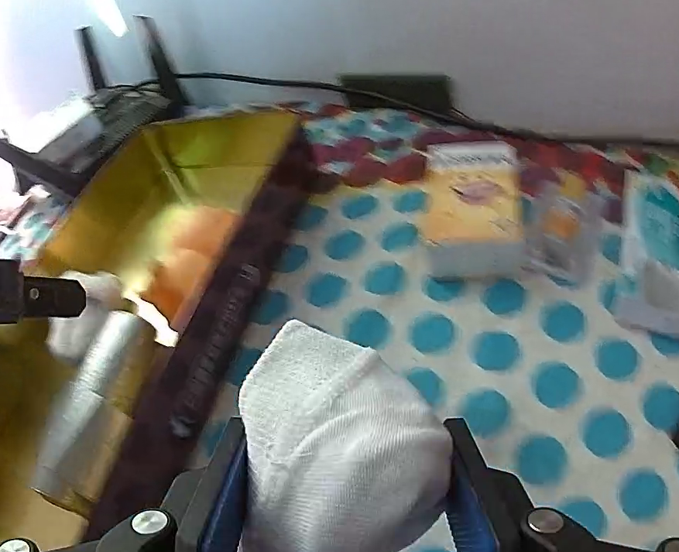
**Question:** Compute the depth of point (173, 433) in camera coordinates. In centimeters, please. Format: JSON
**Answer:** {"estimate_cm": 21}

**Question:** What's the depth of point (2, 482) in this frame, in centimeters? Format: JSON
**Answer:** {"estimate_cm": 23}

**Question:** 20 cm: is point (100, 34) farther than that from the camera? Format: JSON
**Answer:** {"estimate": true}

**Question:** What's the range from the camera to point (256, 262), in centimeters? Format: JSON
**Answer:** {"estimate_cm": 27}

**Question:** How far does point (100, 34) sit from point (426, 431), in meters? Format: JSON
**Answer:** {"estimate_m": 0.58}

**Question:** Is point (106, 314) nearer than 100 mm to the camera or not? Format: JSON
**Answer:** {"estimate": false}

